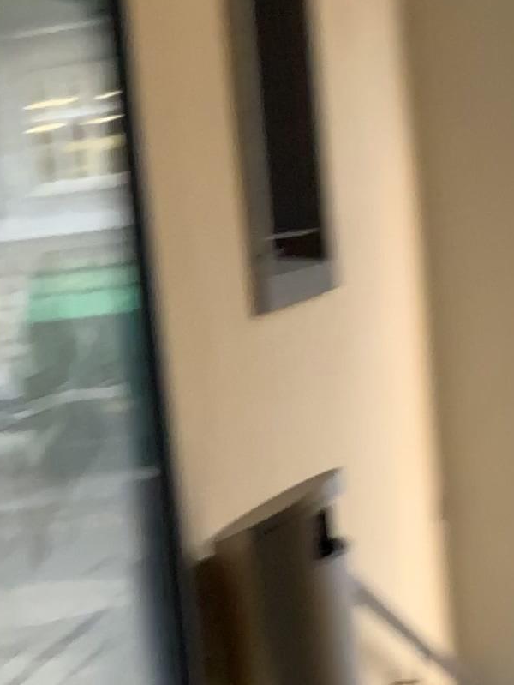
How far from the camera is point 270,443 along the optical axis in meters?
2.64

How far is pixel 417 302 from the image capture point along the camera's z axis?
4.13 m

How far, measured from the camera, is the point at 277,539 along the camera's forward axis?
1705 mm

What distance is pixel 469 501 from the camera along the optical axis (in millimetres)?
4139

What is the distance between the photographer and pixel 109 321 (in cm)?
148

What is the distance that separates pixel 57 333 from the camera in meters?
1.32

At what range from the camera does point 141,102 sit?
1814 millimetres

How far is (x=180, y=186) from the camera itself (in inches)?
78.5

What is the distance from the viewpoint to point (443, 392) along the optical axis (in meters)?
4.13
